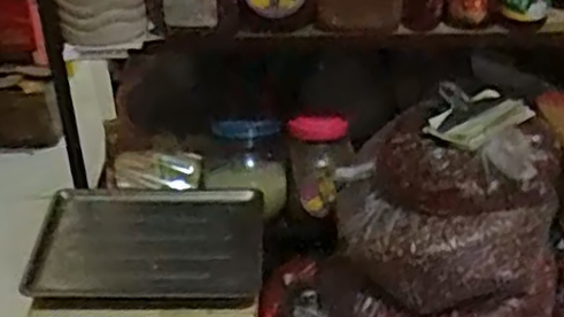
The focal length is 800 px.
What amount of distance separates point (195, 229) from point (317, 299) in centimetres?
23.0

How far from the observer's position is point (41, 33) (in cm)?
256.4

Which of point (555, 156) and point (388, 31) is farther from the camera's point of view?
point (388, 31)

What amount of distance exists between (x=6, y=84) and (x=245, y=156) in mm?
1437

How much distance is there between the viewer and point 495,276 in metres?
1.042

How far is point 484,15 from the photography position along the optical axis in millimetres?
1239

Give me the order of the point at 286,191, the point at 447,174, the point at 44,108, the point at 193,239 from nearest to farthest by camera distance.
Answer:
the point at 447,174
the point at 193,239
the point at 286,191
the point at 44,108

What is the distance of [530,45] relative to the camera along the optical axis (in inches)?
51.64

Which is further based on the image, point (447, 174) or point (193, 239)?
point (193, 239)

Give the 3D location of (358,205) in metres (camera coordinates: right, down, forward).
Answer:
(0.113, 0.069, 1.180)

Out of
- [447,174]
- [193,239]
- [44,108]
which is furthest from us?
[44,108]

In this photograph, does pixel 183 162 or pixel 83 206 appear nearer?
pixel 83 206

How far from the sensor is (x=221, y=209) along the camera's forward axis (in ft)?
4.149

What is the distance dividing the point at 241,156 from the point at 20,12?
1401 millimetres

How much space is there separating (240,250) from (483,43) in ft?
1.654

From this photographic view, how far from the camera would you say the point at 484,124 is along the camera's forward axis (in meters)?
1.145

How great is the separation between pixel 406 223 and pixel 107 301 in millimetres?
426

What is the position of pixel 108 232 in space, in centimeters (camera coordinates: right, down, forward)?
(-26.3, 11.2, 119.8)

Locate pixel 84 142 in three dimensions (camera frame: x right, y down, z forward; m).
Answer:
(-0.669, -0.052, 2.687)

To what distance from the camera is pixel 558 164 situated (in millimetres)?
1132

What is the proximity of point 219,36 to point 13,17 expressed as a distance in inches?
60.76

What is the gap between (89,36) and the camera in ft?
3.798

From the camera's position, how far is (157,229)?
1.215m
